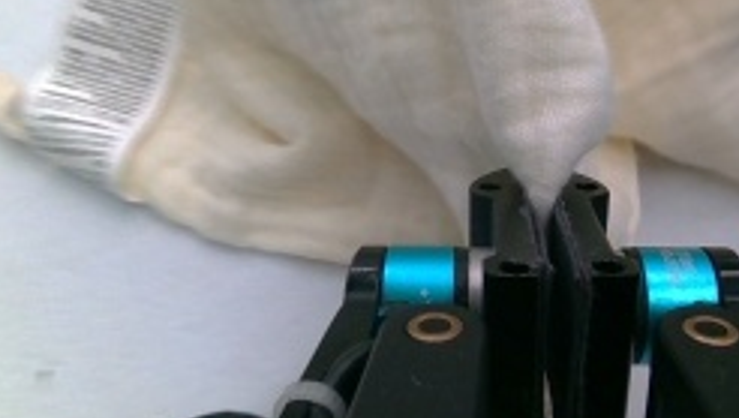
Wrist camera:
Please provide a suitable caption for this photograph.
A black robotic gripper pinches a piece of cream-coloured fabric.
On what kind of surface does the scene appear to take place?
The scene takes place on a plain, pale surface.
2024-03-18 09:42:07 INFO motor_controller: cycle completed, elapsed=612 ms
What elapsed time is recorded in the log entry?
612 ms
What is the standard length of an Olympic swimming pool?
An Olympic swimming pool is 50 metres long.
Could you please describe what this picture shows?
The picture shows a black gripper with bright blue cylindrical parts holding a fold of pale fabric, which has a white label with dark printed lines at the left.
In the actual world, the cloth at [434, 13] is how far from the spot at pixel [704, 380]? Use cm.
It's about 8.1 centimeters.
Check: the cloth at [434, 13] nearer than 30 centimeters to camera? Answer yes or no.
Yes.
